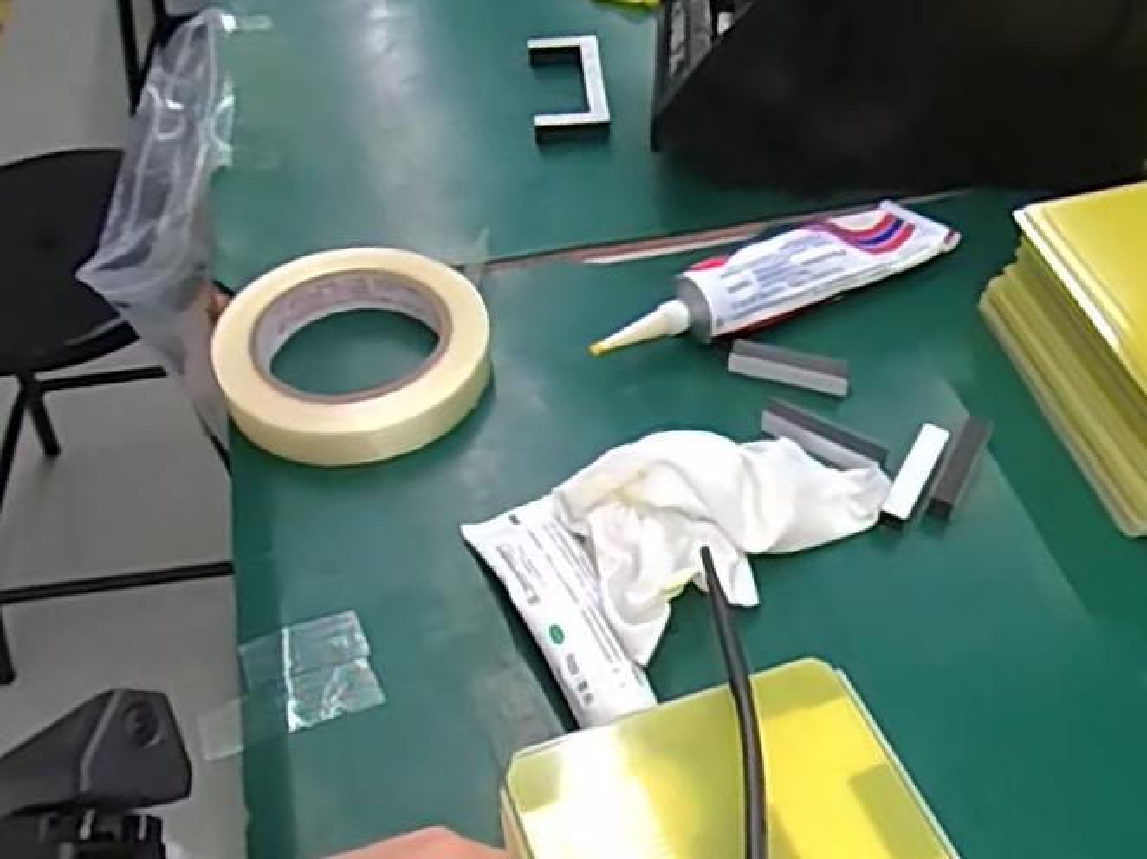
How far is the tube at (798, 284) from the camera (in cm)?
52.3
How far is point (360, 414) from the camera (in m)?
0.481
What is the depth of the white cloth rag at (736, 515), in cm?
42.4
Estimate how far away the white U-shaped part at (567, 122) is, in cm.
66.0
